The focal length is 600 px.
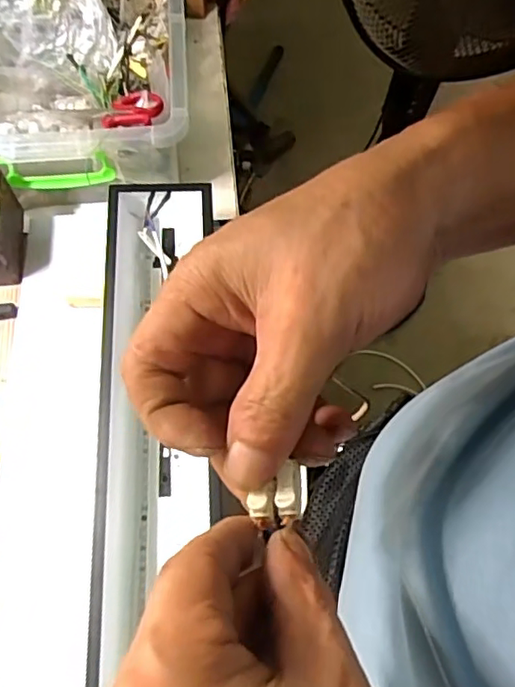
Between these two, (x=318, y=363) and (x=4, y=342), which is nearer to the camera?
(x=318, y=363)

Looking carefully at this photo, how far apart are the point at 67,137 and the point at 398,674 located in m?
0.56

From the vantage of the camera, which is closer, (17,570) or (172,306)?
(172,306)

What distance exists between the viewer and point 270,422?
7.59 inches

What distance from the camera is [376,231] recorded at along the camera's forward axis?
0.612ft

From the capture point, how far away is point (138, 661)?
138 millimetres

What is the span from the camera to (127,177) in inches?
26.94

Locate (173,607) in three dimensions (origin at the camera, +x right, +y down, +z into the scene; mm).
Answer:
(-22, 67, 151)

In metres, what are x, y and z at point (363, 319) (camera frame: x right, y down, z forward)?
(0.033, -0.008, 0.188)

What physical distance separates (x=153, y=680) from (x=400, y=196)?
15.4cm

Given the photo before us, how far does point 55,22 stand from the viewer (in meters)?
0.70

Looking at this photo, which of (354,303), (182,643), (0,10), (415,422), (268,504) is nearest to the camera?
(182,643)

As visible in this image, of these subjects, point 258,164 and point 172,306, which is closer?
point 172,306

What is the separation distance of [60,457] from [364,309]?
0.44 m

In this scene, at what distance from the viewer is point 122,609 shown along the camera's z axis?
18.68 inches

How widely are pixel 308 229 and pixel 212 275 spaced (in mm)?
36

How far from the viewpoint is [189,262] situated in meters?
0.21

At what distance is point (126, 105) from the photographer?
652 mm

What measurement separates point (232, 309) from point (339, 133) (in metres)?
1.58

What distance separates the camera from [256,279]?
0.20m

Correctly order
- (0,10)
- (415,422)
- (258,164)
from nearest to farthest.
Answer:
(415,422) < (0,10) < (258,164)

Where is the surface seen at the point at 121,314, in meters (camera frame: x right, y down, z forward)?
(-0.133, -0.029, 0.588)

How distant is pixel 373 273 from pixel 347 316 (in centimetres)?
1.5
